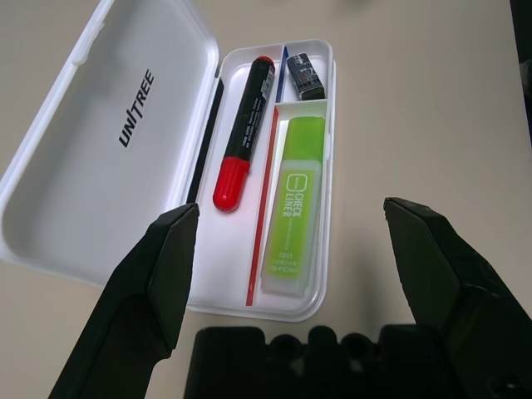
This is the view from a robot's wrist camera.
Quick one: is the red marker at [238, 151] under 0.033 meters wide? yes
